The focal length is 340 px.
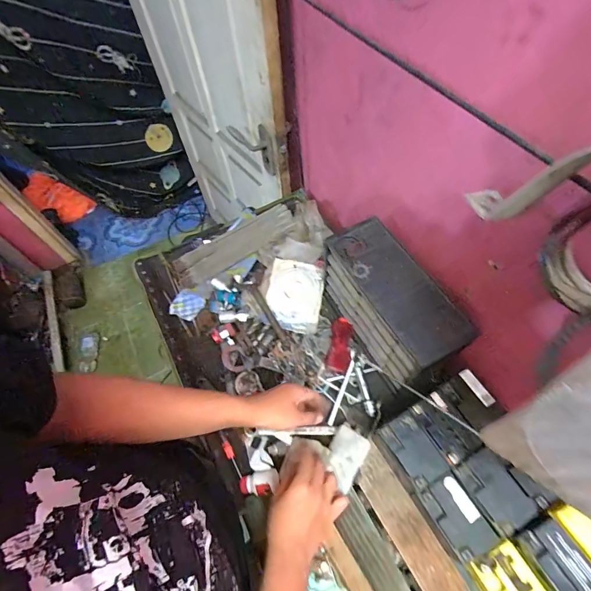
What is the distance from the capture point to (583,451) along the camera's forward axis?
272 millimetres

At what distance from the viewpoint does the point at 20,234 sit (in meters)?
1.535

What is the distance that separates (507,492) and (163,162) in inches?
74.68

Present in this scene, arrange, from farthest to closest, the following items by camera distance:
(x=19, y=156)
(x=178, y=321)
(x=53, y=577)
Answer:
(x=19, y=156) > (x=178, y=321) > (x=53, y=577)

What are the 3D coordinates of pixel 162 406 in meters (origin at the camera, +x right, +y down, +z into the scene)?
(-0.180, 0.150, 0.456)

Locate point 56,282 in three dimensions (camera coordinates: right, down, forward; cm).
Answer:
(-116.7, -6.1, 165.0)

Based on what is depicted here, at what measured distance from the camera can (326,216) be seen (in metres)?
0.880

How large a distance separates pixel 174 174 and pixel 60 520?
1.879 metres

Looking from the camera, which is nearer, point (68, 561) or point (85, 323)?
point (68, 561)

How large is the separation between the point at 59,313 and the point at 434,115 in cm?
180.7

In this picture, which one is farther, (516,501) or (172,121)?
(172,121)

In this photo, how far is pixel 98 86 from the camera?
144.5 cm

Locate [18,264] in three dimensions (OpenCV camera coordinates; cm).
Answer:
(-124.0, -14.0, 151.4)

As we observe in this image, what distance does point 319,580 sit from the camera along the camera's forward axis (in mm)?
561

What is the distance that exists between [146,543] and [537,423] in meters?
0.351

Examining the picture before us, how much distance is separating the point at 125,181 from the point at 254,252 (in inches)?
51.43

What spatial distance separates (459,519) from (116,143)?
192.5 cm

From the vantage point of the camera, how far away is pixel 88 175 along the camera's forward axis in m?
1.700

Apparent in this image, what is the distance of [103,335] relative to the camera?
1.639 m

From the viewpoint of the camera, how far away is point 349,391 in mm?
702

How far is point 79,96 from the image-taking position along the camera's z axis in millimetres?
1467

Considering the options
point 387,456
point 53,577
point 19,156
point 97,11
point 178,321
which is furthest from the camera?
point 19,156

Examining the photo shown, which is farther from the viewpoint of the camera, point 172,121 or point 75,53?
point 172,121
